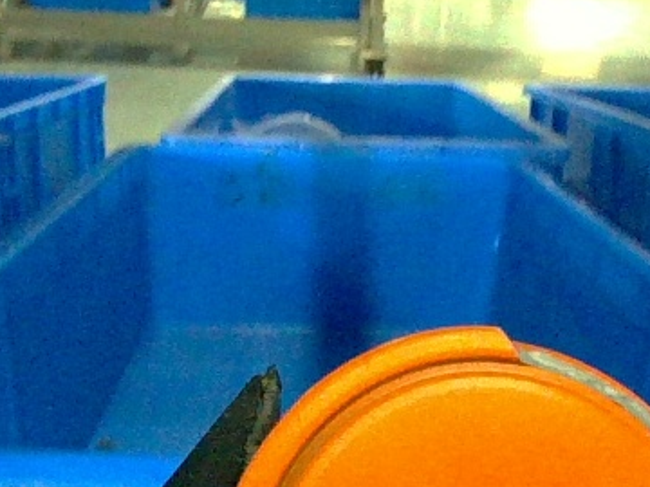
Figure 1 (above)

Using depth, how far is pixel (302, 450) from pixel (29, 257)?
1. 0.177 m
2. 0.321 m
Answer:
2
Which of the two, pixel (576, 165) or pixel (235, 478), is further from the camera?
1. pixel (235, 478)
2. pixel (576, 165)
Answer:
2
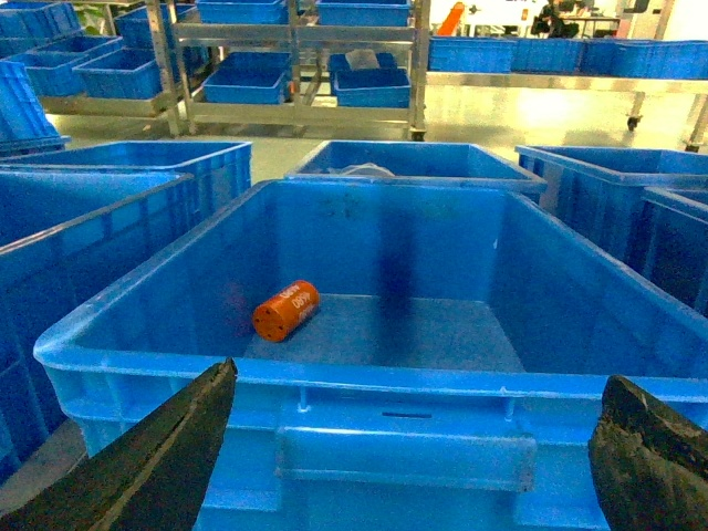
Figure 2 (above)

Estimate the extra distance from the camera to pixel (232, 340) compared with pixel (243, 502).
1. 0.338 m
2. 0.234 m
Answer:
2
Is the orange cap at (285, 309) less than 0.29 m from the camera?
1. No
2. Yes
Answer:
1
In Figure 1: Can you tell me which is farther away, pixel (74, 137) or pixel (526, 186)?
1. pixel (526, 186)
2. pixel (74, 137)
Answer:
2
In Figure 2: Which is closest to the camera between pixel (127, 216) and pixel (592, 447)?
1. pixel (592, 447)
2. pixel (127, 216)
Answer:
1
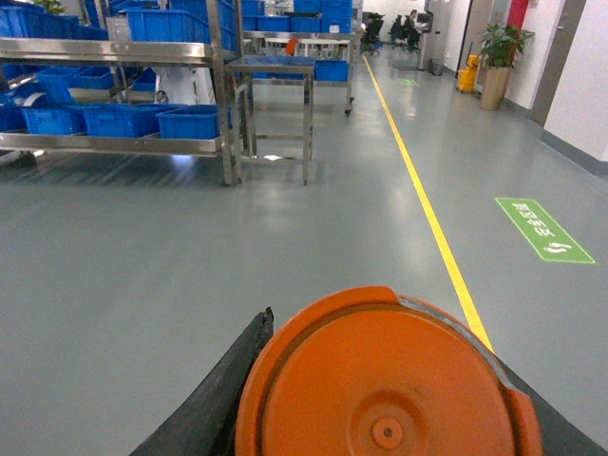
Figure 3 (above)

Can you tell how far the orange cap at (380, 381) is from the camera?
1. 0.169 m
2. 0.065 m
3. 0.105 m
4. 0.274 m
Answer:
2
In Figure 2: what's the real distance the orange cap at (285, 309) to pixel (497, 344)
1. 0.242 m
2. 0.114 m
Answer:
1
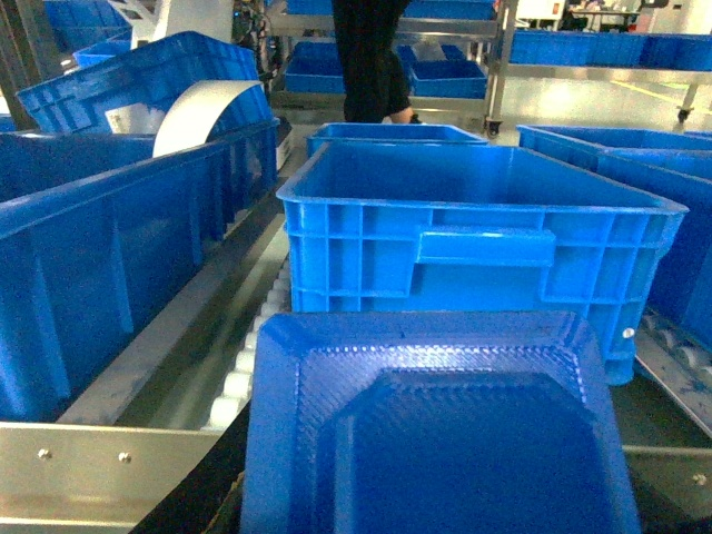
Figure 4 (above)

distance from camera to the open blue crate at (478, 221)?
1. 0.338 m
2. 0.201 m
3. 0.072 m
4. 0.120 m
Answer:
1
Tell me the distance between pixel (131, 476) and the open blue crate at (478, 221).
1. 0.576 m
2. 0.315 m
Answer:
2
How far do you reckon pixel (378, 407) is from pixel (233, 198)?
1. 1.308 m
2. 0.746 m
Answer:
2
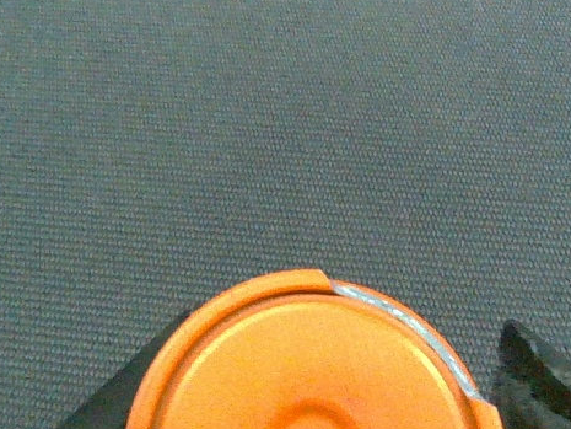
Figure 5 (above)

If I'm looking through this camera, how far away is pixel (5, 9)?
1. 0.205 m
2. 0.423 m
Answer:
1
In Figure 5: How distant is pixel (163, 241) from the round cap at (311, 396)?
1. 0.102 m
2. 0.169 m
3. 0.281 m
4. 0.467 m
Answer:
1
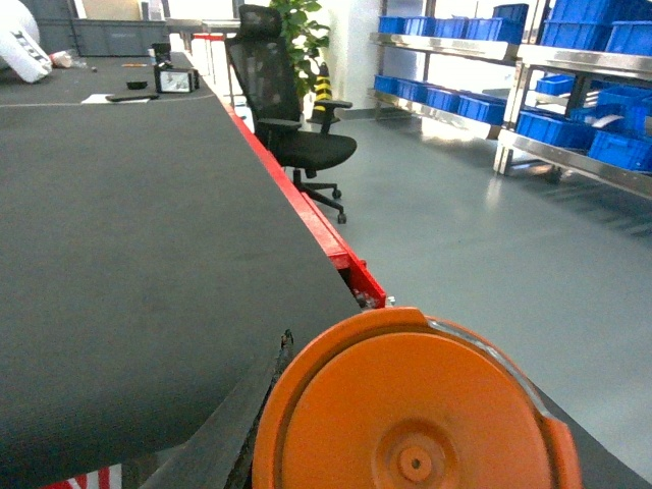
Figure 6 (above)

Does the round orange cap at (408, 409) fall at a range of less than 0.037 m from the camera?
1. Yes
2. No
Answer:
2
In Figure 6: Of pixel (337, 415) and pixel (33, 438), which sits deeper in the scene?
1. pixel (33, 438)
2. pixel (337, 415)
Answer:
1
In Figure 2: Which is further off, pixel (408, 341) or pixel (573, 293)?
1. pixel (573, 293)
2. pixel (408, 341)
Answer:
2
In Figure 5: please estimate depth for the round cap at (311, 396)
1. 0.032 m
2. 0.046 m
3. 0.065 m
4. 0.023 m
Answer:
3
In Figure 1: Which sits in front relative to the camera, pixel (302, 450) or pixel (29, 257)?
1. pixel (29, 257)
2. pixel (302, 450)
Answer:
2
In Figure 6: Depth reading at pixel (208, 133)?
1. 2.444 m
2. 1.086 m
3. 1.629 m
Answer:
2
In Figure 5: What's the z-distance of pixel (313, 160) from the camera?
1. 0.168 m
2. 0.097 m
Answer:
1
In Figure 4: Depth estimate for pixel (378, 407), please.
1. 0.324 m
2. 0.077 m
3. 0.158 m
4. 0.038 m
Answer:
2
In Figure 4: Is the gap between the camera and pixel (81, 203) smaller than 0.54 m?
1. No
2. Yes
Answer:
2
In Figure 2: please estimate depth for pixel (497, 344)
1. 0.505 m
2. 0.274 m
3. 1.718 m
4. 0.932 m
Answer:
1
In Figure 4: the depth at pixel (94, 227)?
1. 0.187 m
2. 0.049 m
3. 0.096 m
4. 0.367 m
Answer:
4
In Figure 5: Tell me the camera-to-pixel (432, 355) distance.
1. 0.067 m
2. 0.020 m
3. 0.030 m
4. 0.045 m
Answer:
1
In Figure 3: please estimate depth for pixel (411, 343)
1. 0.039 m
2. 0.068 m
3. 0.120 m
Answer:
2
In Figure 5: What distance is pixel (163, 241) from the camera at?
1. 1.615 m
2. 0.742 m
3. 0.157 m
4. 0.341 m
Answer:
3
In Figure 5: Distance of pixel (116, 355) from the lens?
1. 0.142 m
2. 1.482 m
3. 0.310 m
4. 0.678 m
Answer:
1
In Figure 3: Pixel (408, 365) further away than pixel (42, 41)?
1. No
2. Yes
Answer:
1
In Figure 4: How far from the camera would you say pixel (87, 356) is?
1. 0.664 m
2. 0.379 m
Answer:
2
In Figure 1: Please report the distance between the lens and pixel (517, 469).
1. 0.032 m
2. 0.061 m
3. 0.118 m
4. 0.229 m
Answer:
2
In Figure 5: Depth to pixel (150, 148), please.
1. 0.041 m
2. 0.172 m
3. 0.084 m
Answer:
2
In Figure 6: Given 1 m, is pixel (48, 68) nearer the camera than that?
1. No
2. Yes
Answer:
1
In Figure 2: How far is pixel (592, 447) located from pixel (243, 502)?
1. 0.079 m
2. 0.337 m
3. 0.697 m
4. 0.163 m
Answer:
4
